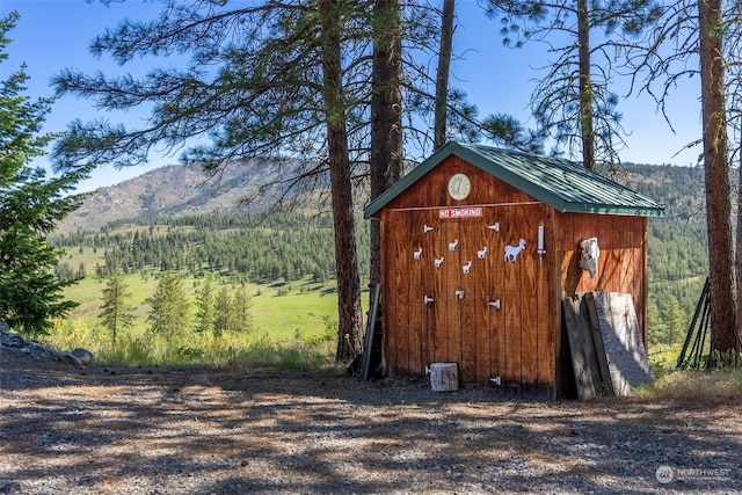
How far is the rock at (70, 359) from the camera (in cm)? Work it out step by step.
Endpoints: (59, 357), (81, 364)
True size ≈ 32.8 cm
Size in the image = √((81 - 59)² + (364 - 357)²) = 23 px
Focal length ≈ 640 px
Depth = focal length × true size / size in the image = 640 × 32.8 / 23 = 912.7 cm
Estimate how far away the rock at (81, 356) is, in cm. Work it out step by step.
Endpoints: (70, 354), (93, 354)
True size ≈ 35.1 cm
Size in the image = 93 - 70 = 23 px
Depth = focal length × true size / size in the image = 640 × 35.1 / 23 = 976.7 cm
